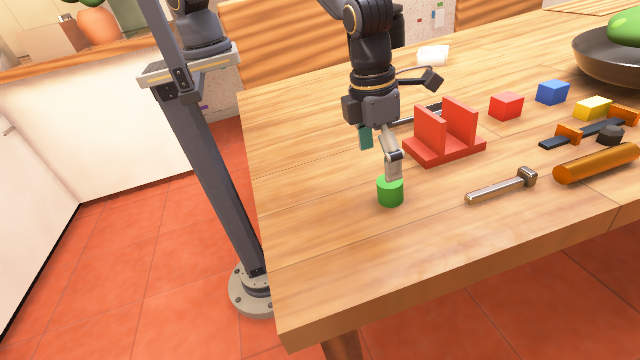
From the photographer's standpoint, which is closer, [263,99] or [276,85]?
[263,99]

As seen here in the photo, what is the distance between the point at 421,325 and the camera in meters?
1.129

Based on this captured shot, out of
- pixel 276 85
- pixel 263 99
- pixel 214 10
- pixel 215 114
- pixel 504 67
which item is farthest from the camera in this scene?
pixel 215 114

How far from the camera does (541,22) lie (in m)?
1.261

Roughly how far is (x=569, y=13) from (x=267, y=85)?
1.304 metres

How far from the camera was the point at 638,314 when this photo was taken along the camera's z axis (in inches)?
40.57

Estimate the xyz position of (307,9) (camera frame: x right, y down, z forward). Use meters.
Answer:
(-0.049, -0.665, 1.194)

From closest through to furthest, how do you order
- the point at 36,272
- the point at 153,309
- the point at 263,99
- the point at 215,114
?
1. the point at 263,99
2. the point at 153,309
3. the point at 36,272
4. the point at 215,114

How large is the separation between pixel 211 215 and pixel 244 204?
0.207 metres

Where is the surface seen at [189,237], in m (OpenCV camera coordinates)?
(-0.744, 0.328, 1.746)

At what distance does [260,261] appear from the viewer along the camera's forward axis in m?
1.261

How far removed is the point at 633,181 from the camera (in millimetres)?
509

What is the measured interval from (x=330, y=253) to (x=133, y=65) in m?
1.874

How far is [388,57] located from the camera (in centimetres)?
39.7

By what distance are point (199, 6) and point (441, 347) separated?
1.273m

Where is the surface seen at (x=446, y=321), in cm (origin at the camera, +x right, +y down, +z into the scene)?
(46.4, 51.9, 112.4)

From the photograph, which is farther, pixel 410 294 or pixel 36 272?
pixel 36 272

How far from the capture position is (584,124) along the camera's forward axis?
65.7 centimetres

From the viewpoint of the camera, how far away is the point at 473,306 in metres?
1.150

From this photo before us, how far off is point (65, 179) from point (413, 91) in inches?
89.52

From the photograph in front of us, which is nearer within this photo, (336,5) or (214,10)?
(336,5)

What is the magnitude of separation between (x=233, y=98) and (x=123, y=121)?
3.975ft

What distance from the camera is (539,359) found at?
0.980 metres
